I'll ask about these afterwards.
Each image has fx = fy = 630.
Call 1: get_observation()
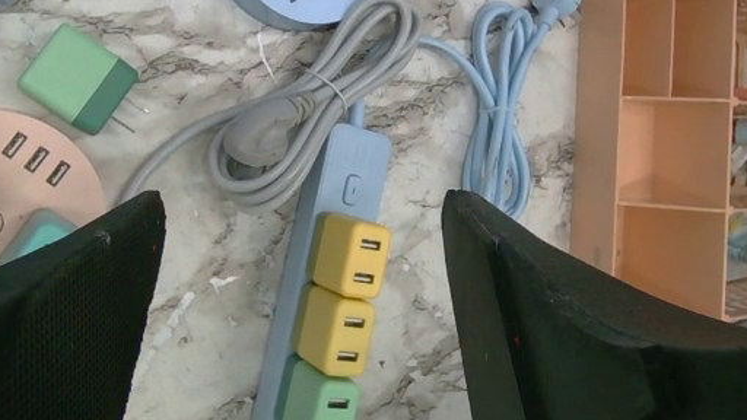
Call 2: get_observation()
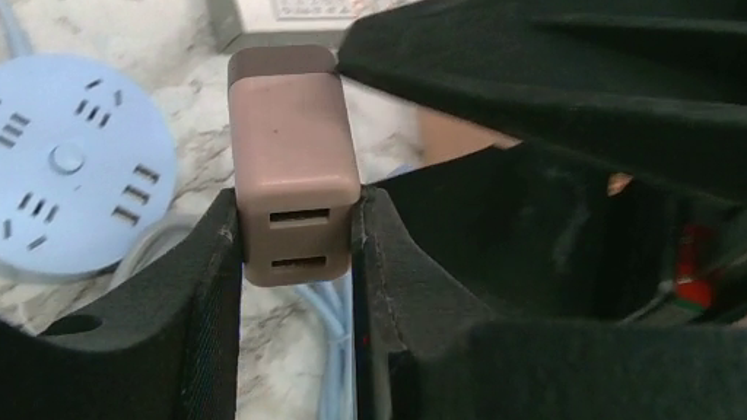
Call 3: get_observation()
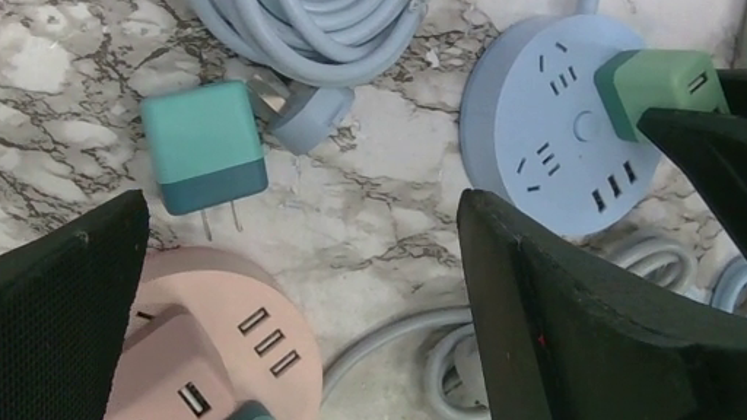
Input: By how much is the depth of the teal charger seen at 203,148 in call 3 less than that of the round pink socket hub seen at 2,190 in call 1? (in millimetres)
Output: 57 mm
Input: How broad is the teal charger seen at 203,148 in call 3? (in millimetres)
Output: around 42 mm
